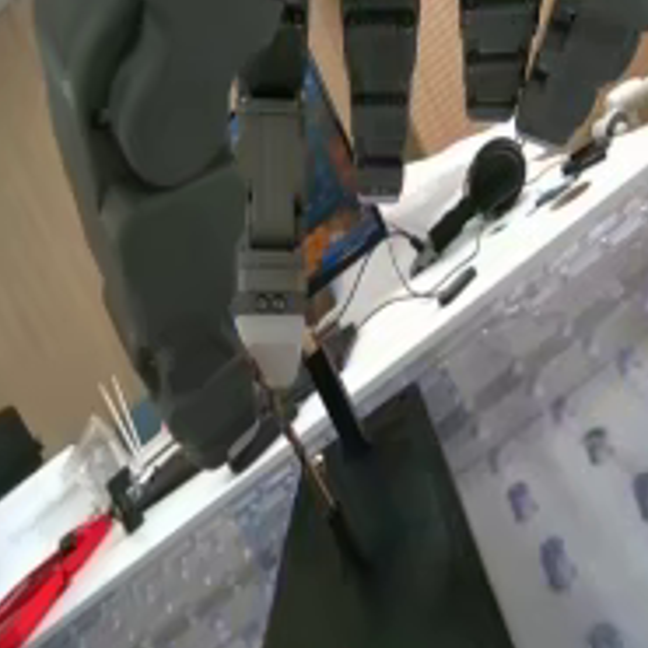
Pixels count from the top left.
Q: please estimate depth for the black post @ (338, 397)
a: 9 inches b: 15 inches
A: a
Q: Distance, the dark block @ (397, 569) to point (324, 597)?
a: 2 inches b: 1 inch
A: b
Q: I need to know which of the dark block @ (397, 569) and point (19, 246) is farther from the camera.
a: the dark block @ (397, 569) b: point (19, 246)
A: b
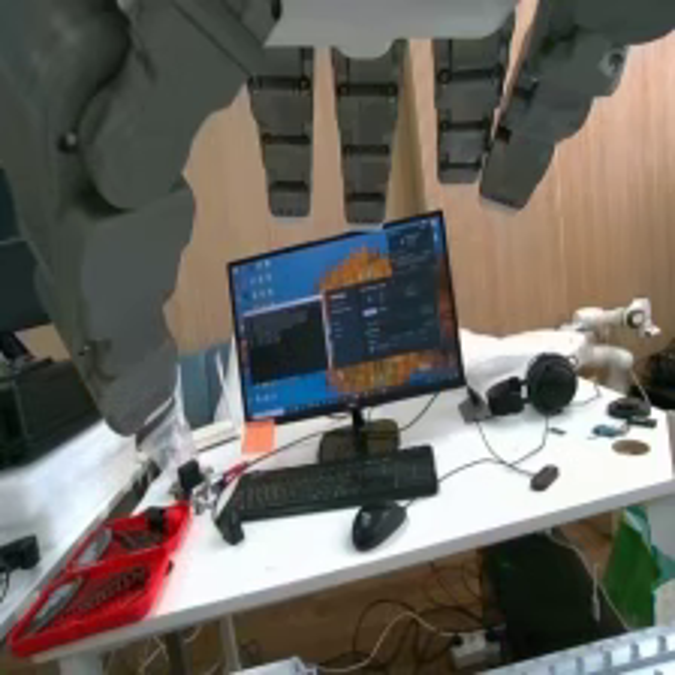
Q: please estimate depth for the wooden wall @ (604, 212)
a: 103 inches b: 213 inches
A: a
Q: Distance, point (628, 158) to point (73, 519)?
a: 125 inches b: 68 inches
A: a
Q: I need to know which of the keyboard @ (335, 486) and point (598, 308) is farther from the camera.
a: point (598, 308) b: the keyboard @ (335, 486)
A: a
